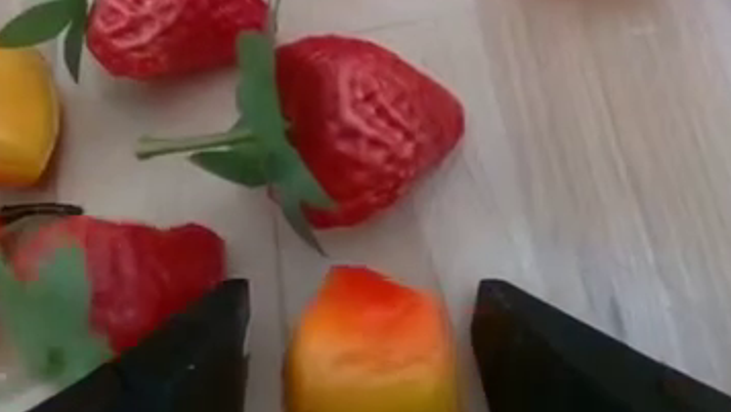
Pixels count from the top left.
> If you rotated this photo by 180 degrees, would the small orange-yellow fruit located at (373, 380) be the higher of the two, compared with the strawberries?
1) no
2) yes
2
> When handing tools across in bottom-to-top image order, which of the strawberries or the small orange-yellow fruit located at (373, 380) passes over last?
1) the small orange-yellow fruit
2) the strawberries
2
